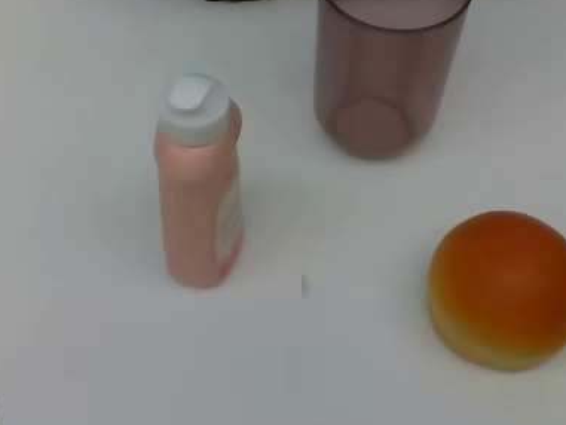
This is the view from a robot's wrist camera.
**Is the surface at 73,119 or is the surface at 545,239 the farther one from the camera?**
the surface at 73,119

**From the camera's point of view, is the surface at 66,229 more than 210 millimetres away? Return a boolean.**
true

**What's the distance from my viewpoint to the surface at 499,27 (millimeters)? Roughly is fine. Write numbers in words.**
five hundred twenty-eight millimetres

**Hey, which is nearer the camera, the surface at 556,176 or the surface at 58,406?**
the surface at 58,406

